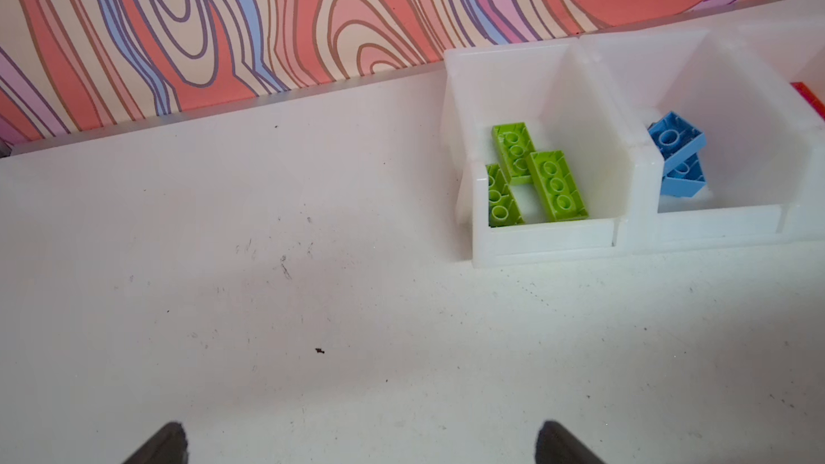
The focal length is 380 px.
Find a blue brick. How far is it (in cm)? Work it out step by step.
Location: (677, 138)
Endpoints: (660, 120), (688, 158)
Apparent span = sqrt((688 - 660)**2 + (158 - 120)**2) = 47 px
Physical span ~ 4.0 cm
Depth = focal length * physical span / apparent span = 380 * 4.0 / 47 = 32.3 cm
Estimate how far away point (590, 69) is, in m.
0.318
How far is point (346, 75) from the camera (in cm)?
48.2
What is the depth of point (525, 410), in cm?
26.3
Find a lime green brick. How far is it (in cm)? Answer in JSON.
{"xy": [512, 136], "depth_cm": 37.4}
